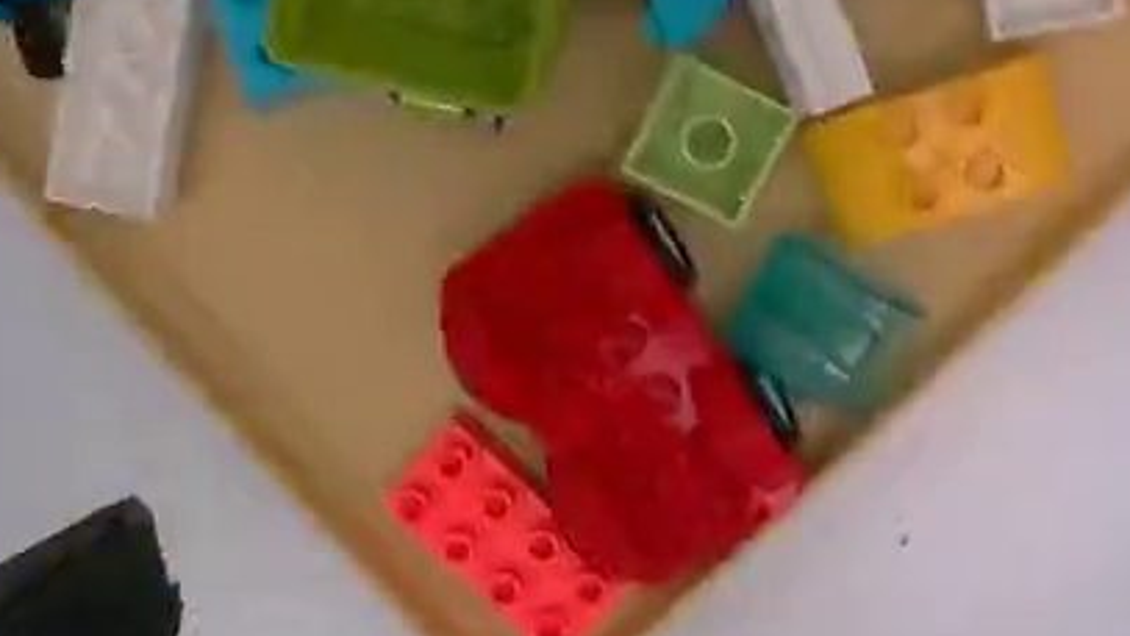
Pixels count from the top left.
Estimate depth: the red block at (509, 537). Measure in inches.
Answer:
11.2
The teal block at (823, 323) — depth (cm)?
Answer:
27.0
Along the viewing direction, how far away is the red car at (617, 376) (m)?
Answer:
0.263
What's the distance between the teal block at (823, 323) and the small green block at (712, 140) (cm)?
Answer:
5.3
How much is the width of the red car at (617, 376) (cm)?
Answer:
5.1
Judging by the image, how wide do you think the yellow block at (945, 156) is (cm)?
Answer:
3.3
